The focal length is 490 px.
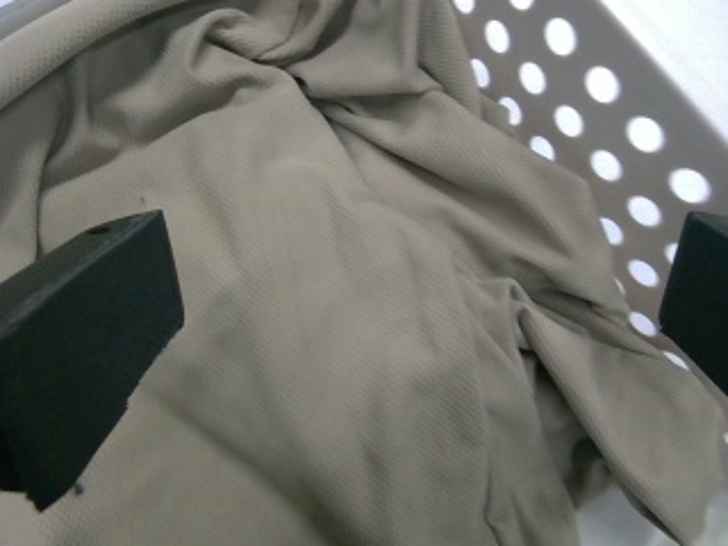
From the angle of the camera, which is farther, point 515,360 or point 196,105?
point 196,105

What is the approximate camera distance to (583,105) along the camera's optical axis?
11.9 cm

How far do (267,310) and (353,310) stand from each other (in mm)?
21

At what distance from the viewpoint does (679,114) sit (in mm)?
100

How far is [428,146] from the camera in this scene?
13.9 cm

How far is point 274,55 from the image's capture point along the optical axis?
0.494ft

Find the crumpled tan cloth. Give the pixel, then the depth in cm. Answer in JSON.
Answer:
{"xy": [358, 296], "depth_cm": 12.1}

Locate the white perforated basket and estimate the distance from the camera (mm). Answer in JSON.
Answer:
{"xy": [629, 146], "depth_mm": 114}

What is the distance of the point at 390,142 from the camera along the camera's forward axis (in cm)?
14.4

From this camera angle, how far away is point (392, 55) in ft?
0.466

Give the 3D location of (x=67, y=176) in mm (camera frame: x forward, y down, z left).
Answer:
(139, -27, 82)

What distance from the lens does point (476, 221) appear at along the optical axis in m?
0.132

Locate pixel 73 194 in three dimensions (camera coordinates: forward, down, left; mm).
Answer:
(137, -21, 79)

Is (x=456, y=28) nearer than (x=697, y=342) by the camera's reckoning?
No

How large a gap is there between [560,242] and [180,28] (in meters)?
0.120

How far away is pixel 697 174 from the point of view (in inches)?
4.08

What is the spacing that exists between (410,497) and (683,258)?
76 millimetres

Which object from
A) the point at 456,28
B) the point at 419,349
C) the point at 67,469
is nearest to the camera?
the point at 67,469

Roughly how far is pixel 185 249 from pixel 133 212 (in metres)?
0.021
